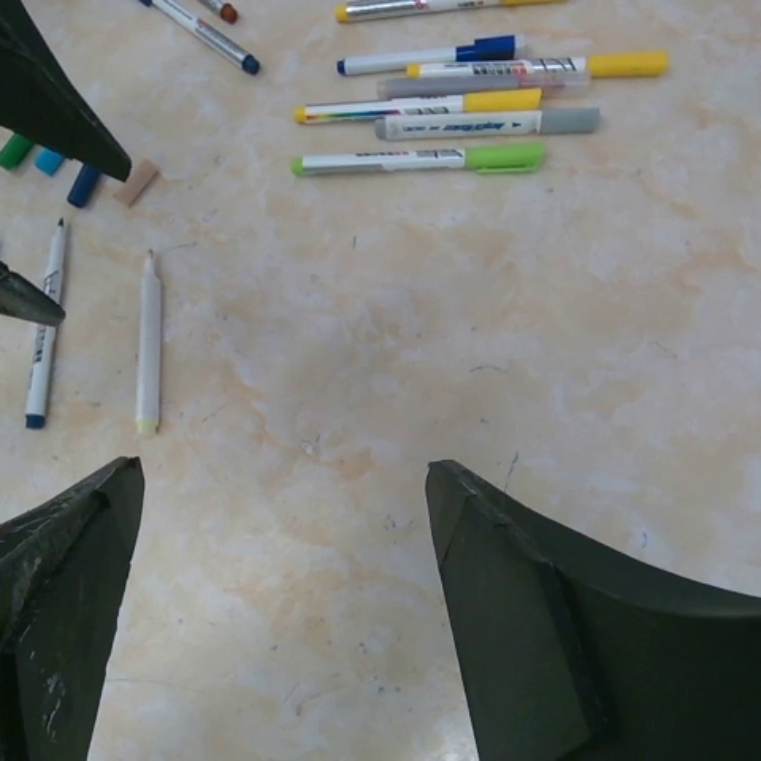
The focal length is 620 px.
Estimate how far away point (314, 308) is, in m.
0.35
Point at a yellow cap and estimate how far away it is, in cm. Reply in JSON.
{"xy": [628, 64], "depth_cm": 34.2}
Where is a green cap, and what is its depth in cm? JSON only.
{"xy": [501, 159], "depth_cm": 34.1}
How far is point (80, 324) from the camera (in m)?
0.38
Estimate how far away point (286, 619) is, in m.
0.31
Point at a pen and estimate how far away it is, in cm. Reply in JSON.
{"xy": [37, 405], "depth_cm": 35.6}
